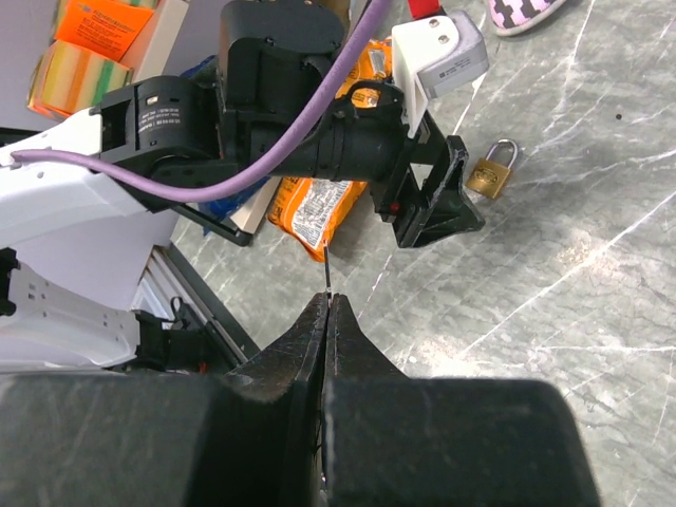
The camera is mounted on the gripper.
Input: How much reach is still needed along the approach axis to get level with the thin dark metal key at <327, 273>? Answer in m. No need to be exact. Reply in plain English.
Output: The thin dark metal key at <327, 273>: 0.22 m.
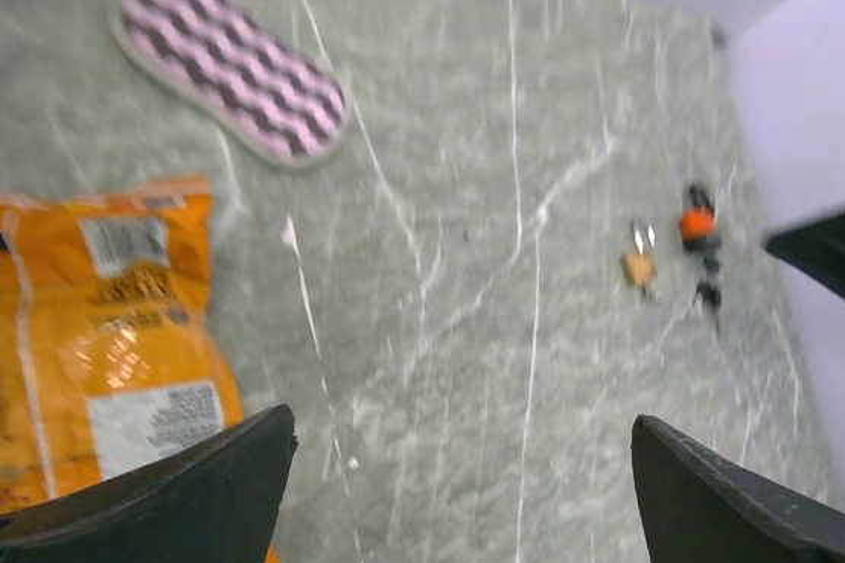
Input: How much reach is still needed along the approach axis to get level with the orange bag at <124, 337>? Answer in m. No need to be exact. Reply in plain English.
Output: The orange bag at <124, 337>: 0.12 m.
